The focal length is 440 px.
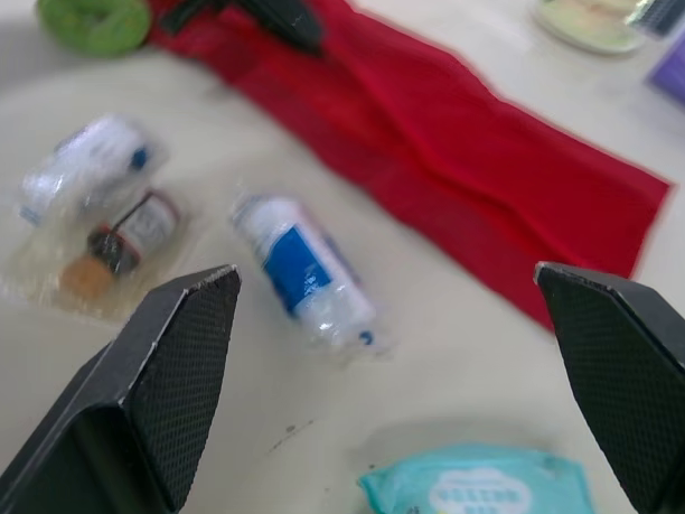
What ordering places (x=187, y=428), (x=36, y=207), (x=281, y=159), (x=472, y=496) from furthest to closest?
(x=281, y=159) → (x=36, y=207) → (x=472, y=496) → (x=187, y=428)

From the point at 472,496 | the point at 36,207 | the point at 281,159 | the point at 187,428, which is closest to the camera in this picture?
the point at 187,428

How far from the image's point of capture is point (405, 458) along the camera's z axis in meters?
0.174

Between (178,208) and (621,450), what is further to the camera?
(178,208)

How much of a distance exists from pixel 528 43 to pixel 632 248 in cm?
25.2

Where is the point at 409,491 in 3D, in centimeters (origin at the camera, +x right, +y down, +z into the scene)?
(2.5, 8.7, 16.1)

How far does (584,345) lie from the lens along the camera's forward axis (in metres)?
0.082

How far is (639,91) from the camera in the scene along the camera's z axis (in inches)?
16.41

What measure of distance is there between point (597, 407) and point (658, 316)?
21 millimetres

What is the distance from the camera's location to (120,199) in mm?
230

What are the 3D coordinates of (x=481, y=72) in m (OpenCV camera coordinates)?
(0.120, -0.159, 0.372)

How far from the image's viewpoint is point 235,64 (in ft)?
1.004

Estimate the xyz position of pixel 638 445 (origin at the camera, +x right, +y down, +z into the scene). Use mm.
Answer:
(47, 30, 68)

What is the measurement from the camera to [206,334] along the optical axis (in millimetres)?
81

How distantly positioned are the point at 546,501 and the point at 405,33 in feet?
1.173

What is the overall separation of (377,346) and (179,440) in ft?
0.508

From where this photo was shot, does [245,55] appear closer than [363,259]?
No

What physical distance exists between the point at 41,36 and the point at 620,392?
381 millimetres

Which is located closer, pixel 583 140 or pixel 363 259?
pixel 363 259

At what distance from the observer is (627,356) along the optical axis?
6.9 centimetres

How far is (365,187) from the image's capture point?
27.0 centimetres

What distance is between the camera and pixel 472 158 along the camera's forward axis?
29.5 centimetres

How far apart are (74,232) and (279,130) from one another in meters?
0.137
